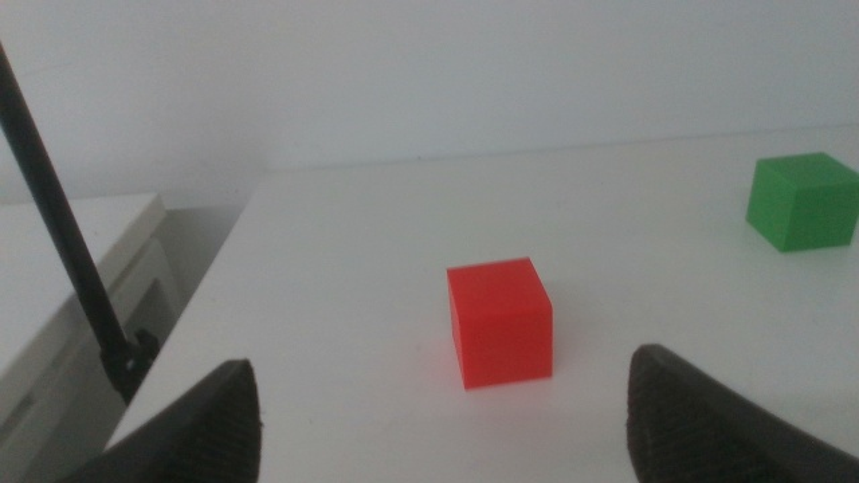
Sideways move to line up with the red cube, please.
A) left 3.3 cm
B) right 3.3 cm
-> B
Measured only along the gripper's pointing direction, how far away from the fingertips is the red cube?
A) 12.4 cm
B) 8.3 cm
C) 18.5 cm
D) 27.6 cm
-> C
